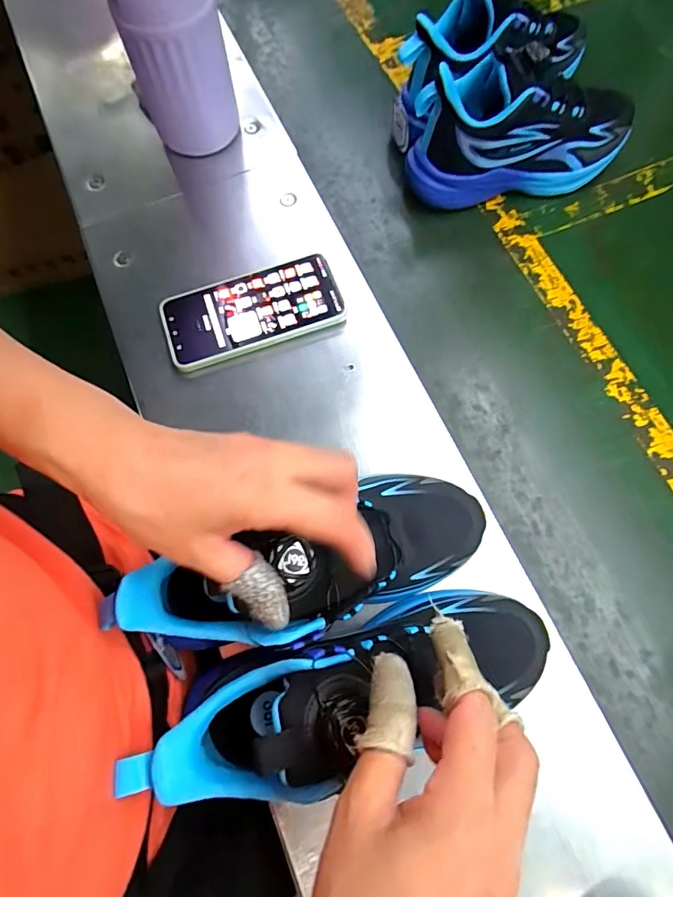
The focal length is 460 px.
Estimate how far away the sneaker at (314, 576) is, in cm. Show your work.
Opposite edges: (103, 628), (460, 489)
Real size across the line of sight ~ 24.7 cm
Apparent size = sqrt((460 - 103)**2 + (628 - 489)**2) = 383 px
Distance = focal length * real size / apparent size = 460 * 24.7 / 383 = 29.7 cm
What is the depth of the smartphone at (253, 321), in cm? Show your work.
Opposite edges: (165, 339), (337, 285)
Real size across the line of sight ~ 16.4 cm
Apparent size = sqrt((337 - 165)**2 + (339 - 285)**2) = 180 px
Distance = focal length * real size / apparent size = 460 * 16.4 / 180 = 41.9 cm
